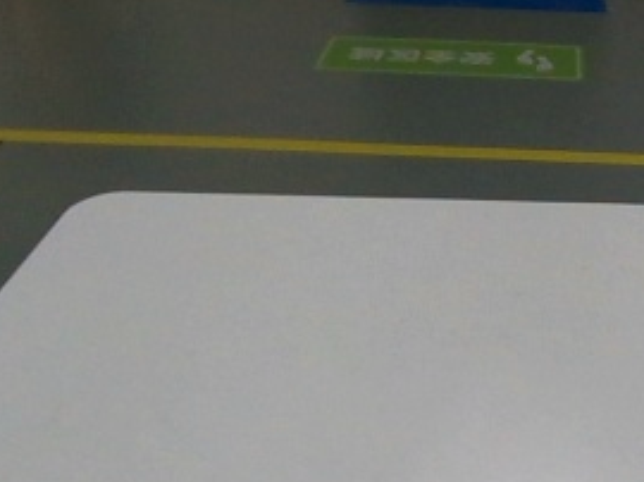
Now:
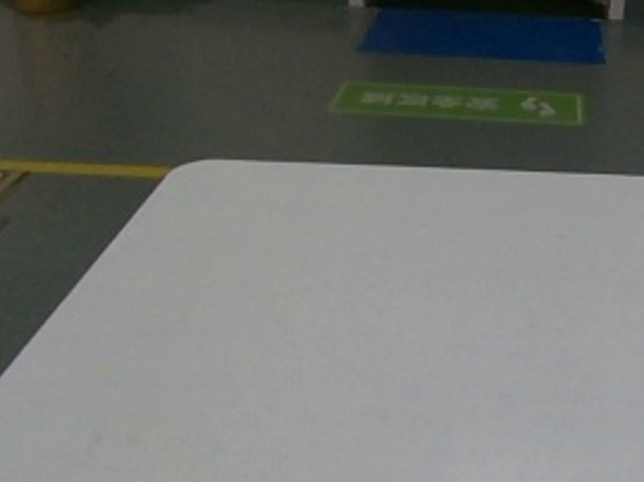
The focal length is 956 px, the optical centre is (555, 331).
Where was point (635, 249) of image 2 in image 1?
[601, 292]
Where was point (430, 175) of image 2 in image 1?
[376, 195]
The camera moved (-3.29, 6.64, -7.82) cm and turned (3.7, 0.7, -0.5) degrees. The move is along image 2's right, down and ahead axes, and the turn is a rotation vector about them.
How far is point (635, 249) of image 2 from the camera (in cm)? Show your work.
In image 1: (601, 292)
Lens distortion: small
Without the rotation = (601, 292) rotated by (-3.7, -0.7, 0.5) degrees = (589, 354)
Parallax in y = 354 - 249 = 105 px
Pixels from centre = 354 - 331 = 23 px
Depth = (focal length * move down - pixels from centre * move ahead) / parallax = (956 * 6.64 - 23 * (-7.82)) / 105 = (6347.84 - (-179.86)) / 105 = 6527.7 / 105 = 62.2 cm
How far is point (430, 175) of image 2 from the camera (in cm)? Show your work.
In image 1: (376, 195)
Lens distortion: small
Without the rotation = (376, 195) rotated by (-3.7, -0.7, 0.5) degrees = (366, 256)
Parallax in y = 256 - 175 = 81 px
Pixels from centre = 256 - 331 = -75 px
Depth = (focal length * move down - pixels from centre * move ahead) / parallax = (956 * 6.64 - (-75) * (-7.82)) / 81 = (6347.84 - 586.5) / 81 = 5761.34 / 81 = 71.1 cm
